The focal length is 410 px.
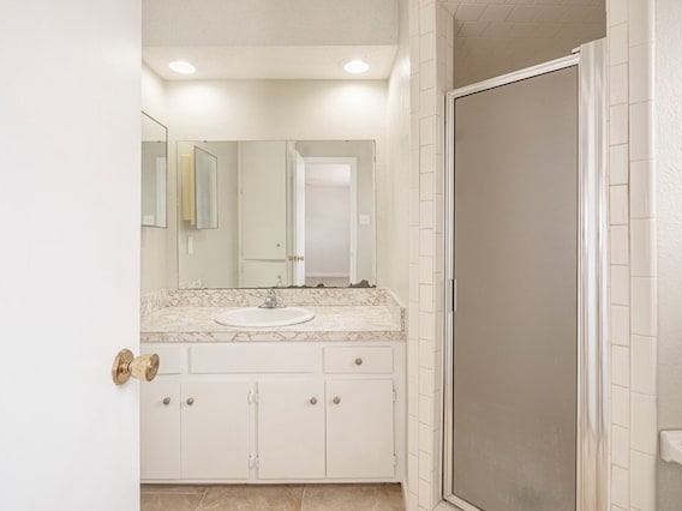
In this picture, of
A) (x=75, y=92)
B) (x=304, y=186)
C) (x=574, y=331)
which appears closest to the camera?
(x=75, y=92)

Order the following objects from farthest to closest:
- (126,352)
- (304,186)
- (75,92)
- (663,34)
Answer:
(304,186), (663,34), (126,352), (75,92)

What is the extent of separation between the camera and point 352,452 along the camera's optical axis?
194 cm

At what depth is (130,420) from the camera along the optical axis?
0.79m

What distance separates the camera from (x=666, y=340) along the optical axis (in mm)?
1109

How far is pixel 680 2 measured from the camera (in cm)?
110

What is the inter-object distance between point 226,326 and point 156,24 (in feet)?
5.33

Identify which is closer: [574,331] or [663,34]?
[663,34]

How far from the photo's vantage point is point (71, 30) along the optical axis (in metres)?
0.60

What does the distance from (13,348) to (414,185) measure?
4.74 feet

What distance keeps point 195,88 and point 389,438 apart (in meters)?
2.32

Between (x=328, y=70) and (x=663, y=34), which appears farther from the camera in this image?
(x=328, y=70)

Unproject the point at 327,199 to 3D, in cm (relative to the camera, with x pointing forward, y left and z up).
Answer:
(260, 9, 36)

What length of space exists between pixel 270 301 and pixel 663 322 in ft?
5.99

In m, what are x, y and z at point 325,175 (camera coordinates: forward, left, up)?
(2.60, 0.10, 0.51)

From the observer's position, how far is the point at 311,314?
220 centimetres

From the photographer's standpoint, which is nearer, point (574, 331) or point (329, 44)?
point (574, 331)

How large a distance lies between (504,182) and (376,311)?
1175mm

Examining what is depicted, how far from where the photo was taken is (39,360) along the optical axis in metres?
0.54

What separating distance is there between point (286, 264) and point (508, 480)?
1648 millimetres

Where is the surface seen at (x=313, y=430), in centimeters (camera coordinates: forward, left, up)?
(193, 13, -83)

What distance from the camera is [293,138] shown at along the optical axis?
260 cm

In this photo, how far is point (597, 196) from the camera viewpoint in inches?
50.2
